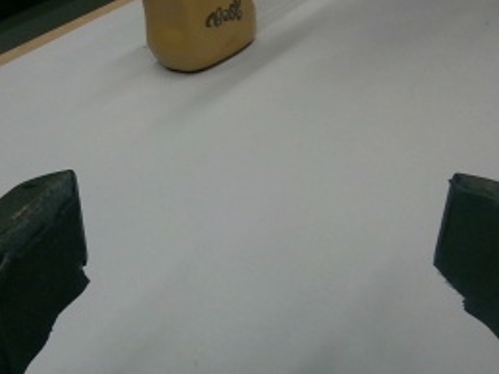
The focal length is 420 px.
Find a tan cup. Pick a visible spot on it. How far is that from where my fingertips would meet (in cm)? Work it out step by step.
Where the fingertips would meet: at (268, 217), depth ≈ 11.2 cm
Tan cup: at (201, 16), depth ≈ 28.0 cm
Forward = object depth - fingertip depth = 28.0 - 11.2 = 16.8 cm
Right of the fingertips ≈ -3.0 cm
Down from the fingertips ≈ -13.2 cm
Straight-line distance = √(forward² + right² + down²) = √(16.8² + (-3.0)² + (-13.2)²) = 21.6 cm
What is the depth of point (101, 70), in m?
0.346
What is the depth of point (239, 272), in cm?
17.1
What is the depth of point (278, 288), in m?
0.163
